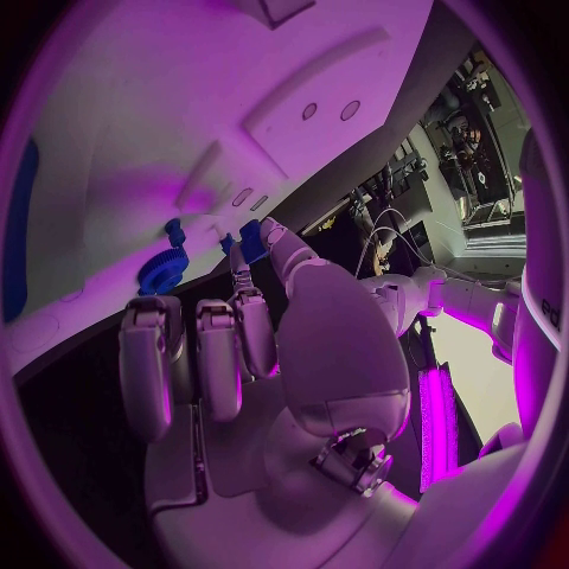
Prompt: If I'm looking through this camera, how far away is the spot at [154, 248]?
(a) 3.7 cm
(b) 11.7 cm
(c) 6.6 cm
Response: b

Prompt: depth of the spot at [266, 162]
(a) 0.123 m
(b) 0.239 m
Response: a

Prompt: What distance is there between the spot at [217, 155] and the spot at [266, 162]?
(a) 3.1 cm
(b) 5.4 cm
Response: b

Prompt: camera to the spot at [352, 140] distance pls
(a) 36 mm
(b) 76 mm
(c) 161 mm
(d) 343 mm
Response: c

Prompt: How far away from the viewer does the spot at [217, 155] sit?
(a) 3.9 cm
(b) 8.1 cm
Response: b

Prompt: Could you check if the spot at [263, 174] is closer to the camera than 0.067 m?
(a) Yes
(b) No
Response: b

